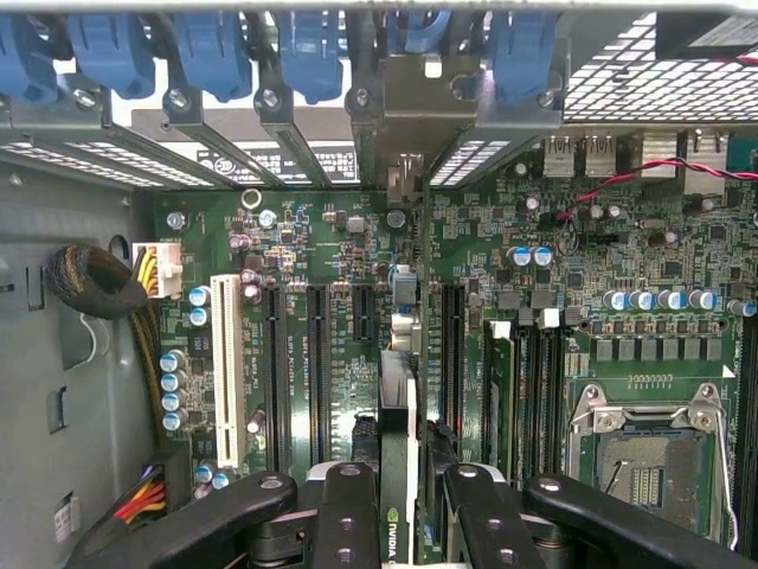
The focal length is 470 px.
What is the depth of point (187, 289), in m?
0.212
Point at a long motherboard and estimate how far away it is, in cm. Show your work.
Pixel: (583, 338)
Edges: (161, 330), (741, 362)
Apparent size = sqrt((741 - 161)^2 + (362 - 330)^2) = 581 px
Physical size: about 27.3 cm
Depth = focal length * physical size / apparent size = 470 * 27.3 / 581 = 22.1 cm
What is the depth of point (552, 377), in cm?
21.8
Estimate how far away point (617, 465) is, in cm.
22.1
